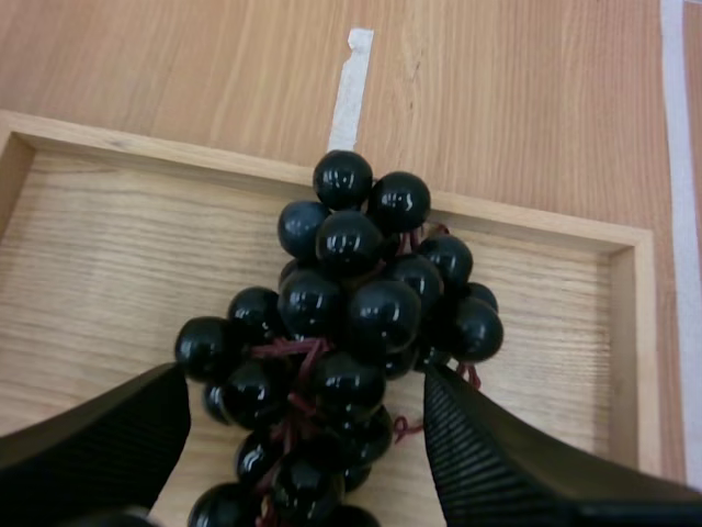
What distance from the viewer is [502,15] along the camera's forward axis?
0.701ft

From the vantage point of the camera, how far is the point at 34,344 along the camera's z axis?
0.155m

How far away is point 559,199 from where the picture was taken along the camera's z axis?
0.191 metres

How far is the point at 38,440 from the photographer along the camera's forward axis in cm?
6.8

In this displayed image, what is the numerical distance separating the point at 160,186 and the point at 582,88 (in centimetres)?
20.0

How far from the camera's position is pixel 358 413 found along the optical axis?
0.368 feet

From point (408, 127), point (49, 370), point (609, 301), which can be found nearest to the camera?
point (49, 370)

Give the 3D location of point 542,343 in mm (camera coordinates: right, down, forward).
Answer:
(74, 30, 168)

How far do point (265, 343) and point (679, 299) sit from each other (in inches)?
6.91

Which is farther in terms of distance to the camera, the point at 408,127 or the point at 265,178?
the point at 408,127

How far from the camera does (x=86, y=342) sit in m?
0.157

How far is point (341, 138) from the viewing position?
0.192m

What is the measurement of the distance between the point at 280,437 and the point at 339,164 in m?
0.087

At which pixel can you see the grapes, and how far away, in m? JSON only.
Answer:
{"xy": [352, 306], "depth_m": 0.115}

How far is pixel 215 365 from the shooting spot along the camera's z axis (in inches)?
4.96

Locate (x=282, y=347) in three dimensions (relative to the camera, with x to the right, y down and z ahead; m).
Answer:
(-0.022, 0.024, 0.129)

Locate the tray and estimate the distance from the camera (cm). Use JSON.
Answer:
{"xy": [110, 243], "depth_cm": 16.6}

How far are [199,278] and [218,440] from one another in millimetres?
60

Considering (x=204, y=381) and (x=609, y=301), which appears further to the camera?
(x=609, y=301)
